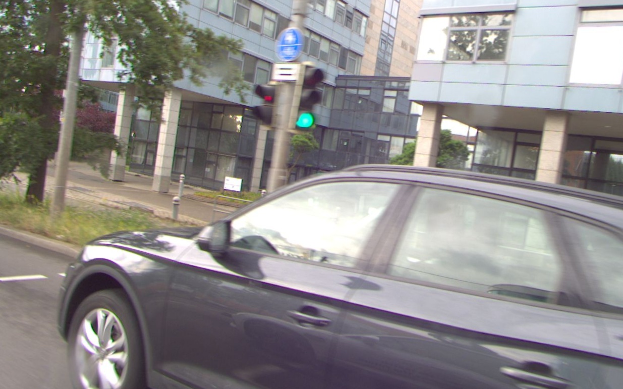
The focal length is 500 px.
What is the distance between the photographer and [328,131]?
41.9 m

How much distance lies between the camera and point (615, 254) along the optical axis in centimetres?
171

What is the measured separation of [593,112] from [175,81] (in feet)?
43.2

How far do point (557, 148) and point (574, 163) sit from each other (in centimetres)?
582

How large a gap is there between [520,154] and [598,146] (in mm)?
6185

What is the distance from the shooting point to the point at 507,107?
57.6ft

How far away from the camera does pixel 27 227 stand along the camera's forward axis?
369 inches

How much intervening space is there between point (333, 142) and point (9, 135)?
1334 inches

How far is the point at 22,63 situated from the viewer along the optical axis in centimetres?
1049

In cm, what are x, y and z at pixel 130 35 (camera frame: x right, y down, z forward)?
(-349, -299, 1016)

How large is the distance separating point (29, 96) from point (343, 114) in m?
31.1

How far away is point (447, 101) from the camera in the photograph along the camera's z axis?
1875cm

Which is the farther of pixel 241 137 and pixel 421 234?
pixel 241 137

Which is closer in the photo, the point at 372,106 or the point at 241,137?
the point at 241,137

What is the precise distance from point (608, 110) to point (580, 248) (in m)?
16.1

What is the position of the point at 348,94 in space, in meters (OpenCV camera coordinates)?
(3.16, -7.87, 40.72)

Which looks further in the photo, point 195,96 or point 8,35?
point 195,96

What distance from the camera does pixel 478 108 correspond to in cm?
1884

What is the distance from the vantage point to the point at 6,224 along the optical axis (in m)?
9.71

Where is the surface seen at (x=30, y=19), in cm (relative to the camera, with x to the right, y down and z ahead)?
(-653, -395, 1247)

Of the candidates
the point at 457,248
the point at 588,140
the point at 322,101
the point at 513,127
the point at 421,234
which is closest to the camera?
the point at 421,234

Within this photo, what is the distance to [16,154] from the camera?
431 inches

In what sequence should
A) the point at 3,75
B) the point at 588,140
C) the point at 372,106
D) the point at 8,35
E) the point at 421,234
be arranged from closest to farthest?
1. the point at 421,234
2. the point at 3,75
3. the point at 8,35
4. the point at 588,140
5. the point at 372,106
